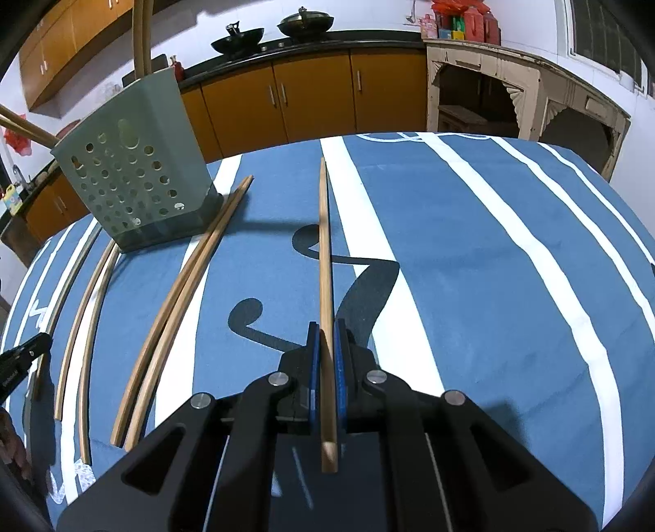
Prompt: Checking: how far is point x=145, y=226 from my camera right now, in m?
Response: Approx. 0.190 meters

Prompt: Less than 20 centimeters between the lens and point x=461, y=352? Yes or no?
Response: Yes

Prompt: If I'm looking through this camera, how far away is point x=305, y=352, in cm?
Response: Approx. 9.2 centimeters

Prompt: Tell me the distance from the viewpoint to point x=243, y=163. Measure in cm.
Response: Approx. 28.4 centimeters

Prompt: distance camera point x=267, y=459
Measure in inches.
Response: Approx. 1.8 inches

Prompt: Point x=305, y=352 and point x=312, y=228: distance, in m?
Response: Approx. 0.114 meters

